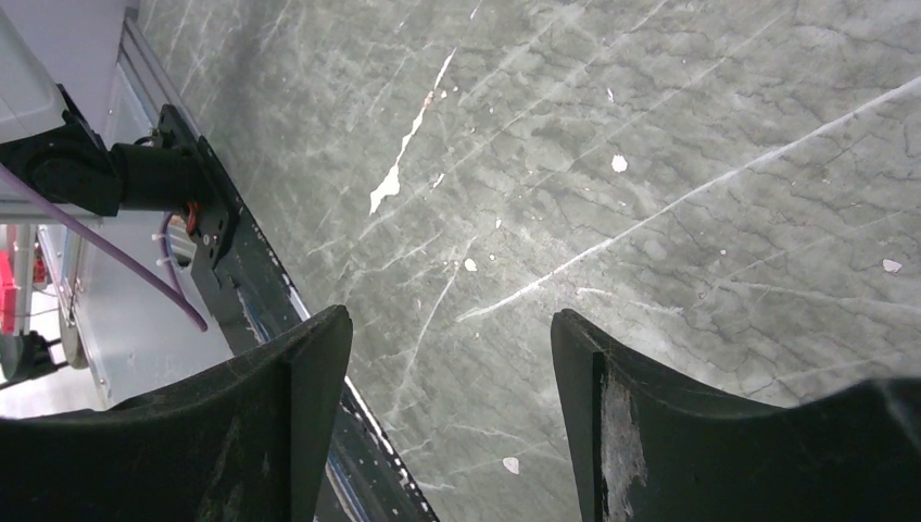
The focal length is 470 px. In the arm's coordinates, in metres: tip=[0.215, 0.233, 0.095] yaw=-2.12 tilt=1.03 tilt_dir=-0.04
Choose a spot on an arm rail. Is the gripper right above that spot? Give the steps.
Arm rail: at (217, 250)
Where the gripper would land: (579, 295)
Offset right in the image ≈ -0.359 m
Offset up in the image ≈ 0.021 m
Image right, in the arm's axes = (cos(yaw), sin(yaw)) = (cos(-2.12), sin(-2.12)) = (-0.522, -0.853)
Image up, in the arm's axes = (-sin(yaw), cos(yaw)) = (0.853, -0.522)
Move = offset right × image right + offset up × image up = -0.359 × (-0.522, -0.853) + 0.021 × (0.853, -0.522) = (0.205, 0.295) m
New position = tip + move = (0.215, 0.233) + (0.205, 0.295) = (0.420, 0.528) m
Distance to move = √(0.205² + 0.295²) = 0.359 m
Lined up (within 0.02 m)? 0.359 ≥ 0.02, so no
